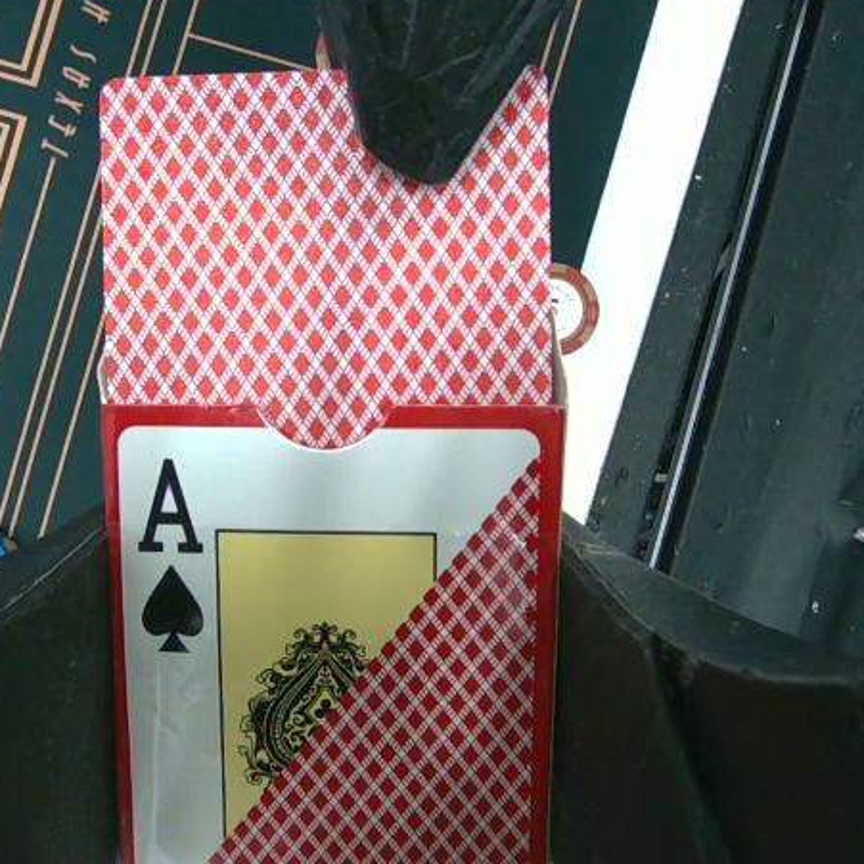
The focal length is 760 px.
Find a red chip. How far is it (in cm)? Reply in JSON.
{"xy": [575, 303], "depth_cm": 32.0}
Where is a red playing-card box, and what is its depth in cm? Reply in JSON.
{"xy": [328, 376], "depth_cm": 10.6}
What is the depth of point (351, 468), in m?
0.10
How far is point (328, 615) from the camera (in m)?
0.11
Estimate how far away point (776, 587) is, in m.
0.33
